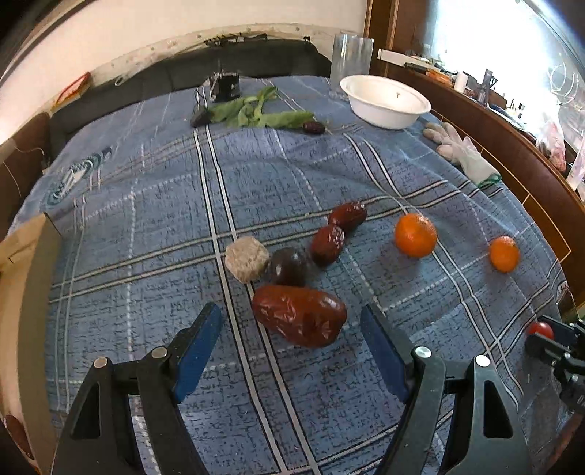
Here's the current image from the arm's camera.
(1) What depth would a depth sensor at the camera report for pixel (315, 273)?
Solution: 13.9 cm.
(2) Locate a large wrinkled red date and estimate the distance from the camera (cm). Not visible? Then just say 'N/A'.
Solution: (300, 315), 9.7 cm
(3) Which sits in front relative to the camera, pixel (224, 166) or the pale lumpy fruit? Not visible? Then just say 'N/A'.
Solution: The pale lumpy fruit.
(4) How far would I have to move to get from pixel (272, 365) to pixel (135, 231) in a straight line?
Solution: 14.7 cm.
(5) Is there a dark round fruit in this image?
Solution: Yes.
